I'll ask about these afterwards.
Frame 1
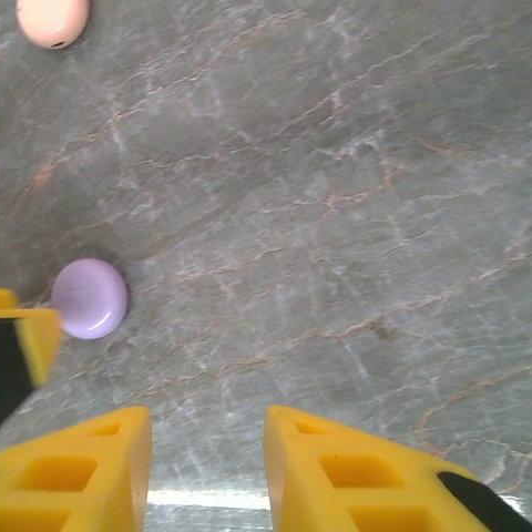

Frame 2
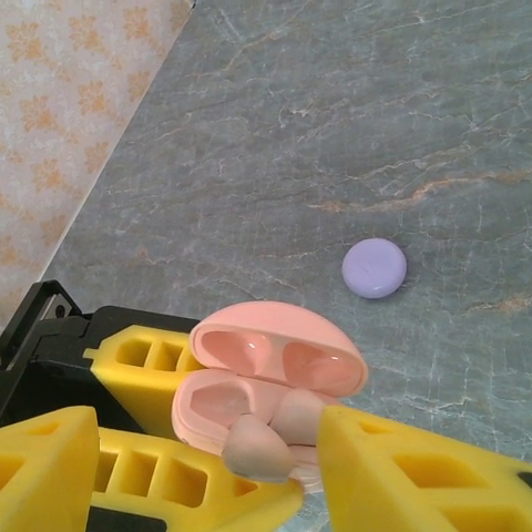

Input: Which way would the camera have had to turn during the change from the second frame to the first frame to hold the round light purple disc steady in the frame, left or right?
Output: left
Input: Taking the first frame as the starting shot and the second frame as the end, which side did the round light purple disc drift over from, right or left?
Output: left
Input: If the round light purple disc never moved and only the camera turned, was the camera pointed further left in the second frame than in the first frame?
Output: yes
